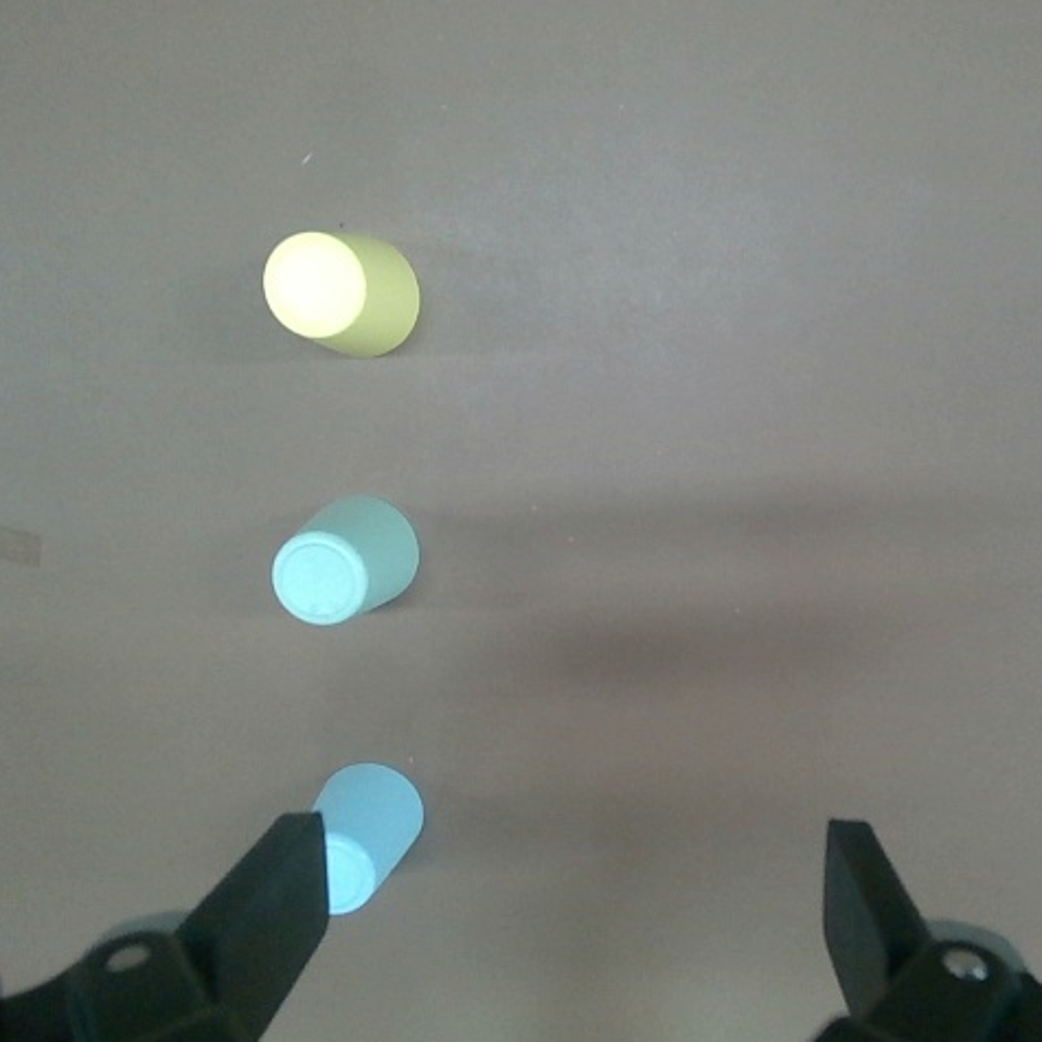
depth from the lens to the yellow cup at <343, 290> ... 465 mm
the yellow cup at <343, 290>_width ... 66 mm
